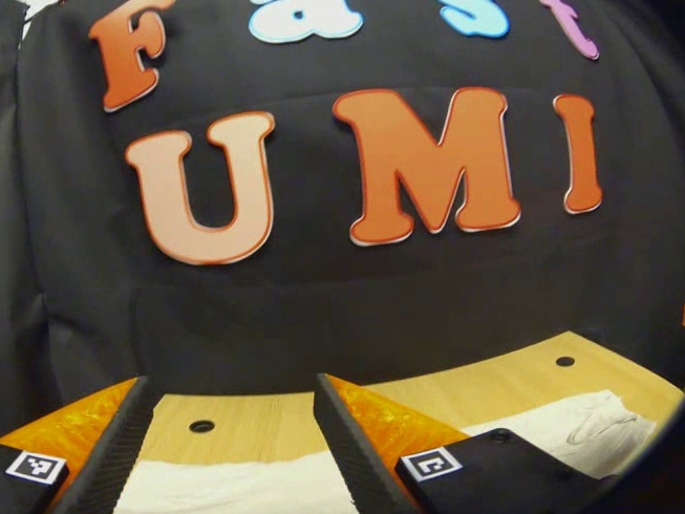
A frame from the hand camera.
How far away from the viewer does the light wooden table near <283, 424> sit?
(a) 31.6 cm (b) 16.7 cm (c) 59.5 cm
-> c
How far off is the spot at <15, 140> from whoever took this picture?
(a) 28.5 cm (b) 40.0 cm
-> b
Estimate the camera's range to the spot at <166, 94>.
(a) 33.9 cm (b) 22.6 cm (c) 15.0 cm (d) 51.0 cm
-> d
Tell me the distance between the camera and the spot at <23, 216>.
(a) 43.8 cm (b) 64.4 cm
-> a
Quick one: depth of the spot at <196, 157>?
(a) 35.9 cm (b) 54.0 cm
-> b
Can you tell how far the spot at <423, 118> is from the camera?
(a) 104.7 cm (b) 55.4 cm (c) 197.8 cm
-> b
